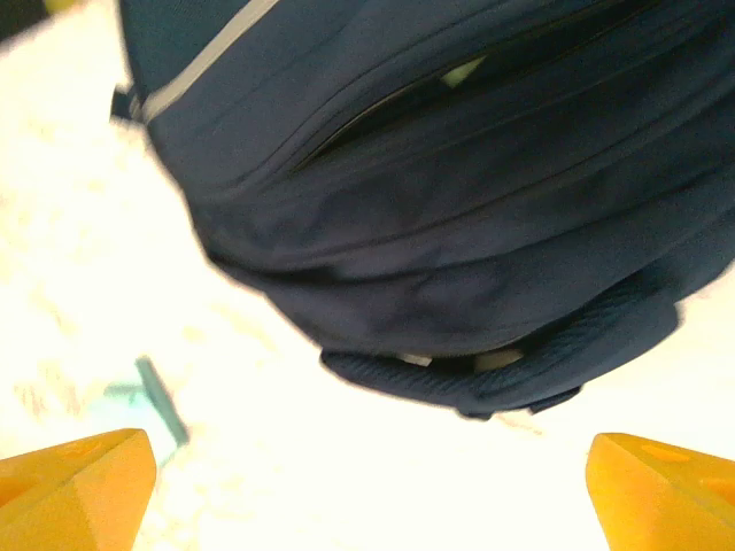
Drag the zipper seen at (603, 20) horizontally toward the nearest side edge of the frame. Which of its sides is at the back, left or right?
Left.

If you stood in front of the camera, facing it, which way, left or right, would you turn your head to look straight at the zipper seen at (603, 20)?
Left.

